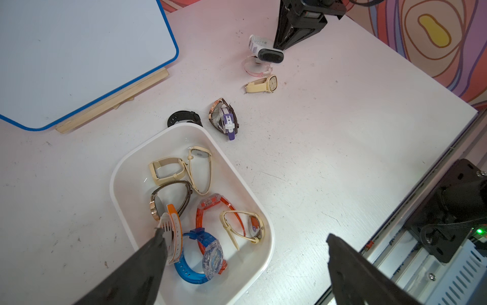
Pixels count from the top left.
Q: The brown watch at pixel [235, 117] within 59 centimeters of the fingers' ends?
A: yes
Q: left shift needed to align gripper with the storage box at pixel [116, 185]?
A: yes
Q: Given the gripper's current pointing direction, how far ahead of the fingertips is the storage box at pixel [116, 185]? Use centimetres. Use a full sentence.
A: The remaining forward travel before the fingers are even with the storage box at pixel [116, 185] is 14.1 centimeters.
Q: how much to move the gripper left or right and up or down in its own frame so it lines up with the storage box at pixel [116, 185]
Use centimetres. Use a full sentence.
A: To center the storage box at pixel [116, 185] on the tool axis, the gripper moves 19.0 centimeters to the left and 6.9 centimeters down.
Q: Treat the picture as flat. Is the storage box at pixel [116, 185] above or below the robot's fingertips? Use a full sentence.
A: In the picture, the storage box at pixel [116, 185] is above the robot's fingertips.
